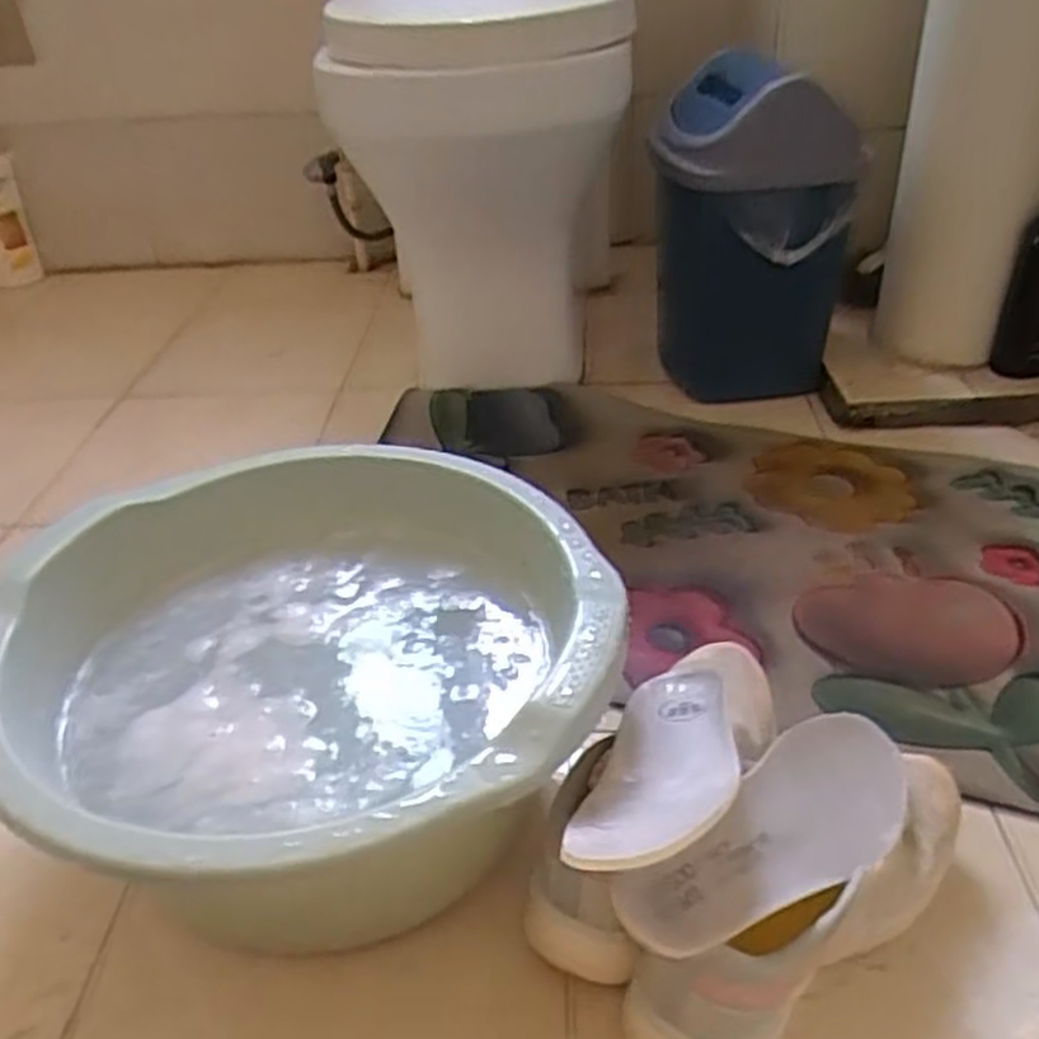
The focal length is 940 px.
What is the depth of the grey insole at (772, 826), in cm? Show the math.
Edges: (650, 951), (892, 741)
Physical size ≈ 18.2 cm
Size in the image = sqrt((892 - 650)^2 + (951 - 741)^2) = 320 px
Depth = focal length * physical size / size in the image = 940 * 18.2 / 320 = 53.5 cm
